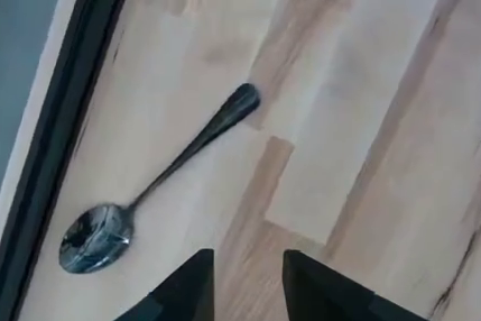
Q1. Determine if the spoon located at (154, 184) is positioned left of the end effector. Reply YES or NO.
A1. YES

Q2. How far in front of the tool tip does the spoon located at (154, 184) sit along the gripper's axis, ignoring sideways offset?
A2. The axial distance from the jaws to the spoon located at (154, 184) is 13 centimeters.

